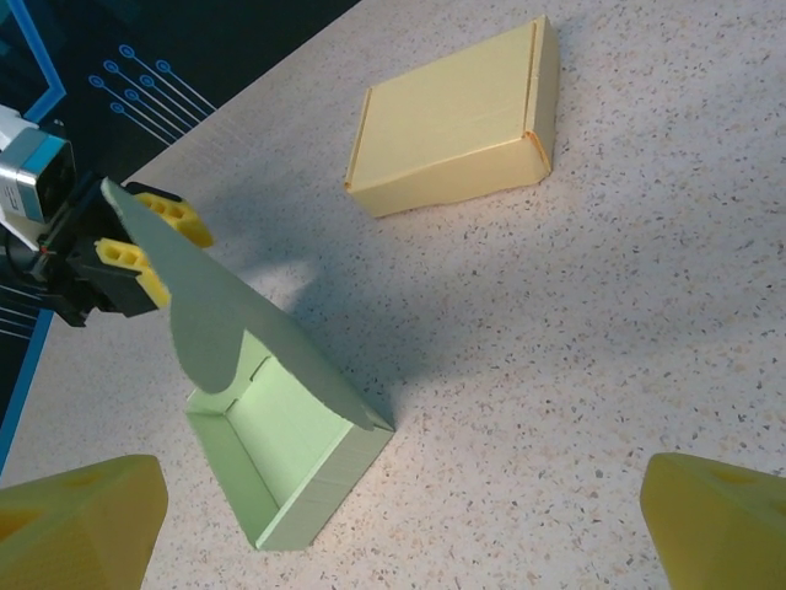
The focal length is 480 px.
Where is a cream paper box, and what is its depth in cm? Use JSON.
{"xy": [457, 129], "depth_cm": 32.4}
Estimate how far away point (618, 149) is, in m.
0.297
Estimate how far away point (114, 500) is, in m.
0.079
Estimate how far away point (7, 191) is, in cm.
27.4
